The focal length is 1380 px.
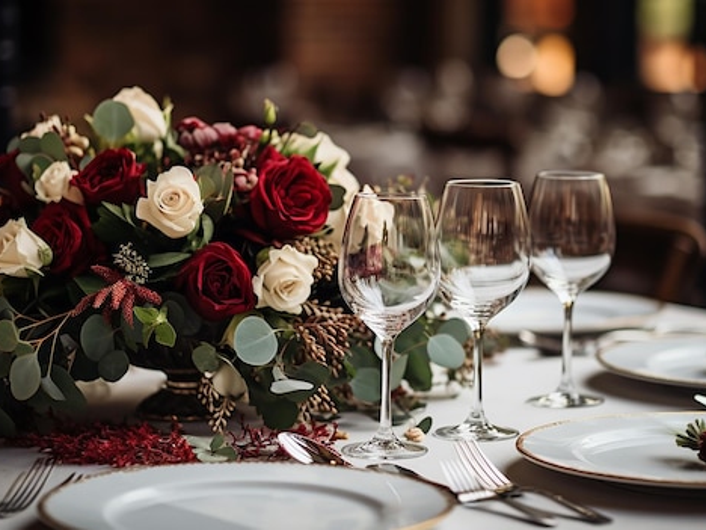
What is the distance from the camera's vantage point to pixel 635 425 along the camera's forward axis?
1.34 metres

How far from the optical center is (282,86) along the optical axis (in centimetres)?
853

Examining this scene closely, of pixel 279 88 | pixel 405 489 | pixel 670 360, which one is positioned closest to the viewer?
pixel 405 489

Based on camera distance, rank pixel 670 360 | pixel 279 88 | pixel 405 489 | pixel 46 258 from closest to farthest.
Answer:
pixel 405 489 → pixel 46 258 → pixel 670 360 → pixel 279 88

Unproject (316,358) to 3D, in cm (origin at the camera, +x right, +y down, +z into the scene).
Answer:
(-4, 9, 138)

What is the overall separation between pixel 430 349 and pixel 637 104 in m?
6.82

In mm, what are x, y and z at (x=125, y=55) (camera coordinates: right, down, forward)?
(-1635, -1510, 9946)

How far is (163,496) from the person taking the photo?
112cm

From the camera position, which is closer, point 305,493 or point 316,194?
point 305,493

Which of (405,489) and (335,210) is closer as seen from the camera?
(405,489)

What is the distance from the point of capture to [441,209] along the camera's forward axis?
1.35 m

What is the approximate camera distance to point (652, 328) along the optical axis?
6.50 ft

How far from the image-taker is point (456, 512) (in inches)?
44.2

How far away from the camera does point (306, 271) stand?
1.38 metres

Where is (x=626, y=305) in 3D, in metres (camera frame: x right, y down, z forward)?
(0.42, 0.06, 2.10)

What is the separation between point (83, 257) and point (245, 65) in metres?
9.02

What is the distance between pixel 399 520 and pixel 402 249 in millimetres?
298

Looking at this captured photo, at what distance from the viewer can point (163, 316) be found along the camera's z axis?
1344 mm

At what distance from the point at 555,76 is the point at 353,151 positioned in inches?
223

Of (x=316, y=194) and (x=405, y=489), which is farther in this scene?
(x=316, y=194)

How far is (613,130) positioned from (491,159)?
0.60m

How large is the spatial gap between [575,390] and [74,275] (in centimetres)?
58

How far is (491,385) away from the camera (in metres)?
1.64
